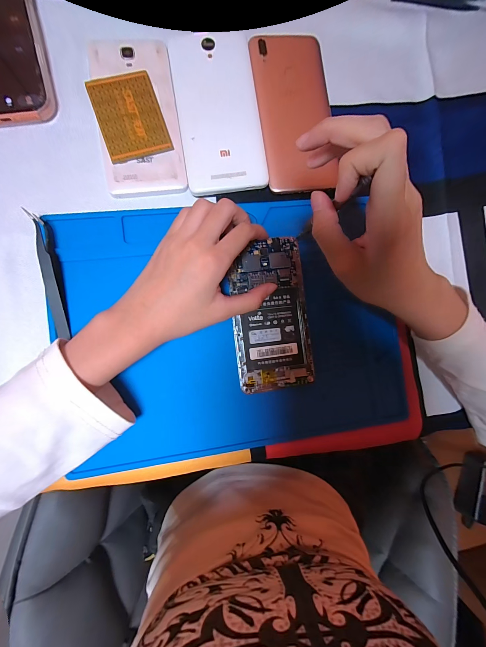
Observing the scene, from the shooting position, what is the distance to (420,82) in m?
0.28

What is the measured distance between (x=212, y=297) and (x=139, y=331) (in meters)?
0.06

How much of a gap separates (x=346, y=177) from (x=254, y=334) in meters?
0.14

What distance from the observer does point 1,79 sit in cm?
21.9

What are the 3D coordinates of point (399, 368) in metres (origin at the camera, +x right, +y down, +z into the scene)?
(0.158, 0.045, 0.263)

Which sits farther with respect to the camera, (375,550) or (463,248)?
(375,550)

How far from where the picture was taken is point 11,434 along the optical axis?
0.17m

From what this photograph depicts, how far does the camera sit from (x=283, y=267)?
0.801 ft

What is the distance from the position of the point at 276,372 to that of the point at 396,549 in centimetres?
48.6

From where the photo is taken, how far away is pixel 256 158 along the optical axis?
0.796 feet

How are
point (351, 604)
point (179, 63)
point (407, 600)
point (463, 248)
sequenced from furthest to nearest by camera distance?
point (407, 600) → point (463, 248) → point (179, 63) → point (351, 604)

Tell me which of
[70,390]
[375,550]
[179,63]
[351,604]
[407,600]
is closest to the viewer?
[70,390]

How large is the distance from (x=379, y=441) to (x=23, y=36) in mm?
485

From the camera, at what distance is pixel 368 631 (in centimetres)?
19.4

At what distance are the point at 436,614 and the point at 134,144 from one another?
2.441ft

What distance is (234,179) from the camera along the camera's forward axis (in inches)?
9.51

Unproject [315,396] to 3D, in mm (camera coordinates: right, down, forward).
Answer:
(70, 71, 250)

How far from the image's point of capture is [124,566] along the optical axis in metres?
0.42

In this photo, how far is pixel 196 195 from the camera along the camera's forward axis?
0.804 ft

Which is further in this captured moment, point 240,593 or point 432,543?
point 432,543

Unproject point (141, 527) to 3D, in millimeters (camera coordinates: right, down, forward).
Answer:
(-182, 366, 465)

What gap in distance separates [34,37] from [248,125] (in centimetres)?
19.7

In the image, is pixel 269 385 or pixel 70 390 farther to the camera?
pixel 269 385
